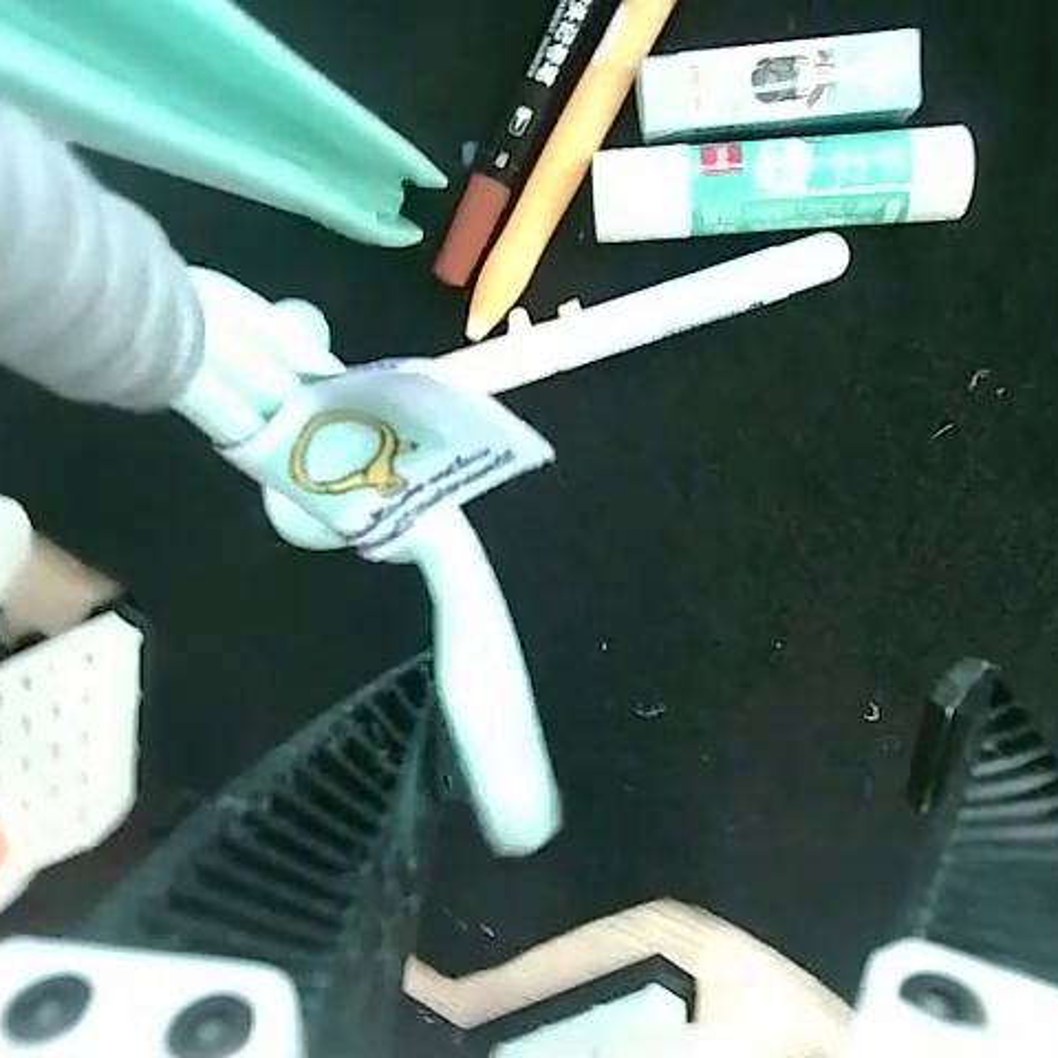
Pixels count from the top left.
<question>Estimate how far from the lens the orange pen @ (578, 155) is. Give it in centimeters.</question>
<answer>~23.9 cm</answer>
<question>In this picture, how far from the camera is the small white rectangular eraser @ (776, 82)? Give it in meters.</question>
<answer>~0.231 m</answer>
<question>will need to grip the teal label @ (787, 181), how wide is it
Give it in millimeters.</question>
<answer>~19 mm</answer>
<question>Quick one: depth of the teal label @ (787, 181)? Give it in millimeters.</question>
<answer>~231 mm</answer>
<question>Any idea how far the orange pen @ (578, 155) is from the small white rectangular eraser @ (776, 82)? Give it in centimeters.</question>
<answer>~4.8 cm</answer>
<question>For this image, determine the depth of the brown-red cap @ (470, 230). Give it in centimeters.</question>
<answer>~24.1 cm</answer>
